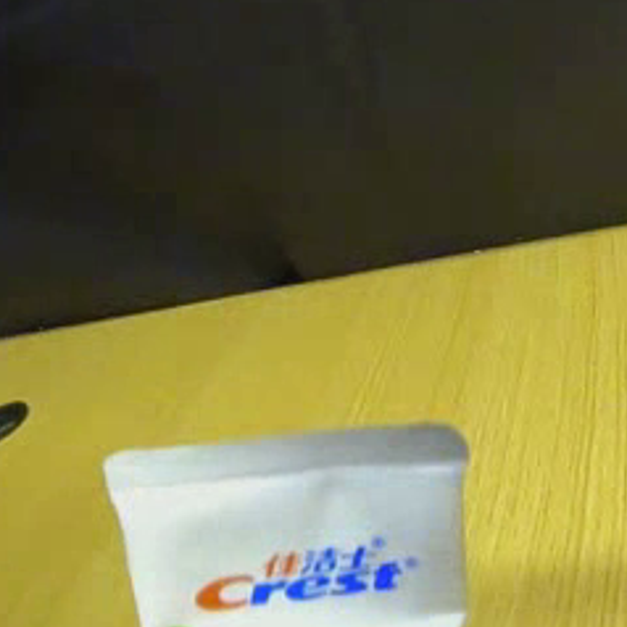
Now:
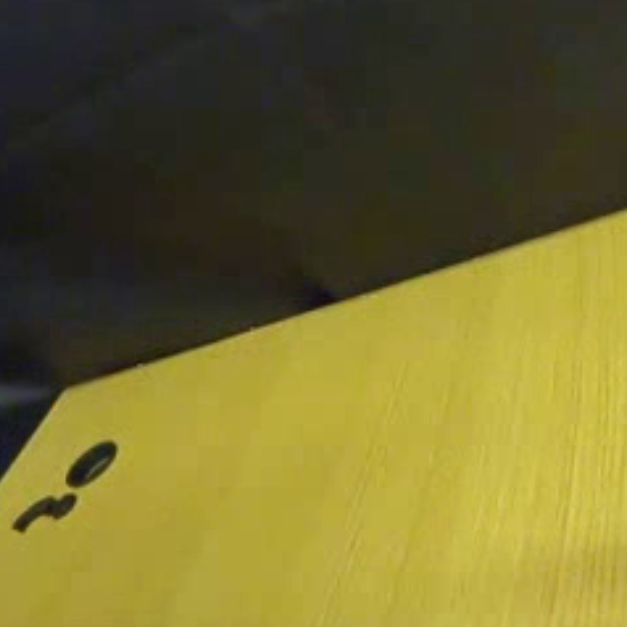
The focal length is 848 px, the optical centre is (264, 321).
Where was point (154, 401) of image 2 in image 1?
[78, 365]
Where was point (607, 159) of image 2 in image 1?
out of view
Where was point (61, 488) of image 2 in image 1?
out of view
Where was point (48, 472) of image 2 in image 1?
out of view
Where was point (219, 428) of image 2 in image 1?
[147, 399]
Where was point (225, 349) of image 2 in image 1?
[164, 317]
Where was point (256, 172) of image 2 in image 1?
[250, 110]
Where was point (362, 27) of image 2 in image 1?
out of view
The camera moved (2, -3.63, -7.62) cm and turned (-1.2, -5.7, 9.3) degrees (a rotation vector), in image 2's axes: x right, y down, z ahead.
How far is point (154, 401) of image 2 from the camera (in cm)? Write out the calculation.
In image 1: (78, 365)
Lens distortion: too large to triangulate
Depth ~ 71.0 cm
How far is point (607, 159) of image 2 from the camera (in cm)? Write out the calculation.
In image 1: out of view, so can't triangulate
Depth ~ 48.0 cm
